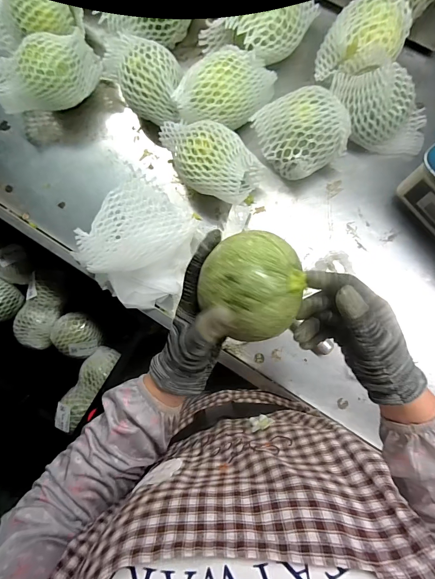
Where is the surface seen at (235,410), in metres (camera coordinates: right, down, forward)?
(0.024, 0.161, 0.412)

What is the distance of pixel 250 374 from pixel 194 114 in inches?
17.05

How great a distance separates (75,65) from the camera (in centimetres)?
57.1

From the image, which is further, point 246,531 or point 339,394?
point 339,394

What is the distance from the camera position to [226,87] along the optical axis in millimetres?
509

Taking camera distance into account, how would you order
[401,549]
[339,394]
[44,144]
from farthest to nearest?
[44,144], [339,394], [401,549]

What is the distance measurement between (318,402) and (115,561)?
40.8 centimetres

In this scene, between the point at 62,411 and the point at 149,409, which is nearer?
the point at 149,409

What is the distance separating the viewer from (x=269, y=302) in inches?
9.84

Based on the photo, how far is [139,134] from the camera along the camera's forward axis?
61.7 cm

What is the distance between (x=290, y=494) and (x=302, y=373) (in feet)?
1.089

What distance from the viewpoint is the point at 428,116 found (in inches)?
21.84

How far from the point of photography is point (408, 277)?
51.7 centimetres

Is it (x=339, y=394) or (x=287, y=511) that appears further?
(x=339, y=394)

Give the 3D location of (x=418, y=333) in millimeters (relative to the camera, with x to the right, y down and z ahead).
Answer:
(323, 71, 503)

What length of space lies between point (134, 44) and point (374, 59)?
0.364 metres

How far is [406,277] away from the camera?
1.698ft

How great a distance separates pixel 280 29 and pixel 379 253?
382 millimetres

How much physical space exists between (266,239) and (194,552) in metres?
0.218

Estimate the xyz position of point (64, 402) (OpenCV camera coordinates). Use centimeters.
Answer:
(-33.0, 24.6, 68.7)

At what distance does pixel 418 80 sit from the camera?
1.861 ft

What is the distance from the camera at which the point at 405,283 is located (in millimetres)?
516

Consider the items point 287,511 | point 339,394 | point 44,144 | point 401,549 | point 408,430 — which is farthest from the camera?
point 44,144
